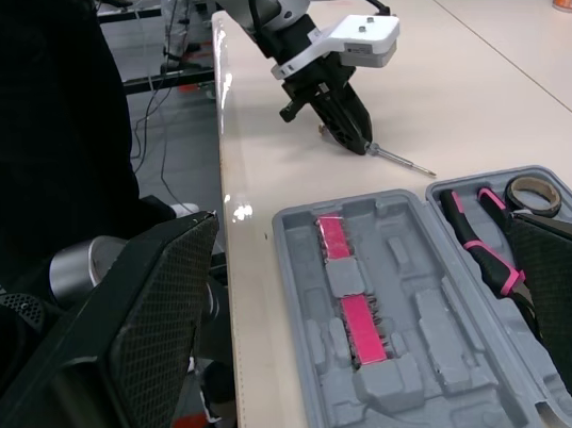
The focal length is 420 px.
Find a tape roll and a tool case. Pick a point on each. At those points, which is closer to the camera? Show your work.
Tape roll: pixel (539, 186), depth ≈ 35.2 cm
Tool case: pixel (469, 375), depth ≈ 24.0 cm
Depths: 24.0 < 35.2
Closer: tool case
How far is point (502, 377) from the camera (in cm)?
23.5
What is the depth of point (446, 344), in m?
0.253
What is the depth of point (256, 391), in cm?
24.5
